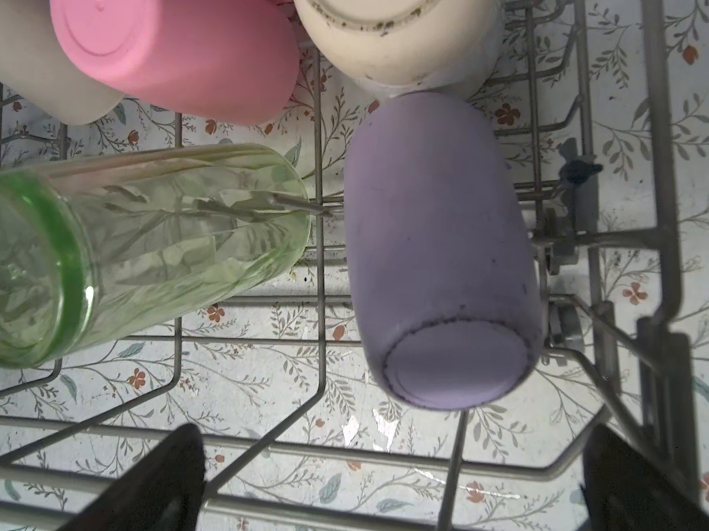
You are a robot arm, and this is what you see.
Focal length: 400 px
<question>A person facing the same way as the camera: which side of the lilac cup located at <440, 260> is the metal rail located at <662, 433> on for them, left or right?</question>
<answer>right</answer>
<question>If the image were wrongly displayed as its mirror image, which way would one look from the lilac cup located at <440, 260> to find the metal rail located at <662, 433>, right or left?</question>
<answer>left</answer>
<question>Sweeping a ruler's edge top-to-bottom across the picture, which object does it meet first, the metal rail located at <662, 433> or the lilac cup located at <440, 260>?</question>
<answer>the lilac cup</answer>
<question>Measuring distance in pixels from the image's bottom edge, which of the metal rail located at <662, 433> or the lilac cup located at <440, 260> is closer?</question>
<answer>the metal rail</answer>
